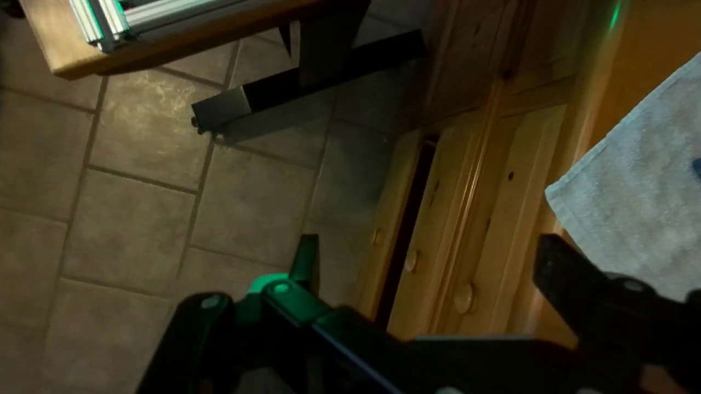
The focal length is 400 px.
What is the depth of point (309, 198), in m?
1.174
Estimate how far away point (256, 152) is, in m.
1.142
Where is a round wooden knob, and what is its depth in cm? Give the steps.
Location: (466, 293)
Edge pixels: (465, 284), (465, 313)
Size in pixels = 313 − 284 = 29 px
True size ≈ 3.9 cm
Distance = focal length × true size ÷ size in pixels = 400 × 3.9 ÷ 29 = 53.8 cm
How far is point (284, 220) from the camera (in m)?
1.169
